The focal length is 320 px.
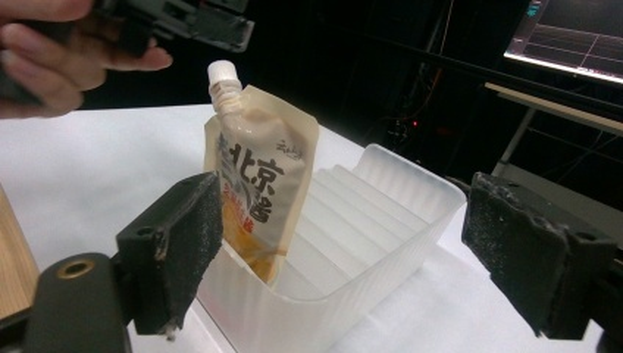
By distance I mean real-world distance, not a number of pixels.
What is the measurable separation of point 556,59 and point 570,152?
1.795 feet

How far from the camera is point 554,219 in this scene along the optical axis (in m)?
0.068

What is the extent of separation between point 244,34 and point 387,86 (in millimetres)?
1679

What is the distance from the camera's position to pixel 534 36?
136.2 centimetres

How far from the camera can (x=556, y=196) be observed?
152.6cm

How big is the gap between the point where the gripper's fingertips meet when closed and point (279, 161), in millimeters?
63

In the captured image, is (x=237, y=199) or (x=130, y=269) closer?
(x=130, y=269)

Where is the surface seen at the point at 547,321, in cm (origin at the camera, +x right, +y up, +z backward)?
(5.0, -3.1, -6.7)

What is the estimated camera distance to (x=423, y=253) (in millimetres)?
303

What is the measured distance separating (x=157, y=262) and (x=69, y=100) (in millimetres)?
183

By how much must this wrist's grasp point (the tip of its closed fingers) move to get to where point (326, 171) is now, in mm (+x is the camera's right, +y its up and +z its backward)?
(9, 12, -241)

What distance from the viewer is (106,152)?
397 mm

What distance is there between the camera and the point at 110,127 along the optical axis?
458 millimetres

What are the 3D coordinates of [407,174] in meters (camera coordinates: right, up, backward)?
(0.104, 0.002, -0.343)

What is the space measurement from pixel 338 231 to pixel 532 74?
1607mm

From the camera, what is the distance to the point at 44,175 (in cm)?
33.0

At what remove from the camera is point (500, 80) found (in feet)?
3.162

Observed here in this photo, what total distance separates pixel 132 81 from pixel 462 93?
1.645 m

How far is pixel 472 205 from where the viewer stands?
9.1 cm

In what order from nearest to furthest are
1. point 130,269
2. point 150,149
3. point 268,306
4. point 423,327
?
point 130,269 < point 268,306 < point 423,327 < point 150,149

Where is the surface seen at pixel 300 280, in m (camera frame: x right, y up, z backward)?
(-0.007, -0.071, -0.218)

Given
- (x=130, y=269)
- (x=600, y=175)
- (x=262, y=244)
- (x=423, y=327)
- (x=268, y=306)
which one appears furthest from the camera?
(x=600, y=175)

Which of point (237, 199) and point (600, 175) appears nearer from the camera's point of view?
point (237, 199)

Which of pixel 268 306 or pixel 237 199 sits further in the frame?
pixel 237 199

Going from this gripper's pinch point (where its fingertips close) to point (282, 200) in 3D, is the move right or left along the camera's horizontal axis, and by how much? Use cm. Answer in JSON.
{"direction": "left", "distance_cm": 2.4}

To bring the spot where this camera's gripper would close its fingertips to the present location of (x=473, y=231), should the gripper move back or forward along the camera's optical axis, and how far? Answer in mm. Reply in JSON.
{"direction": "back", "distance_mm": 22}

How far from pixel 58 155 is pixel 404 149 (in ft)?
6.242
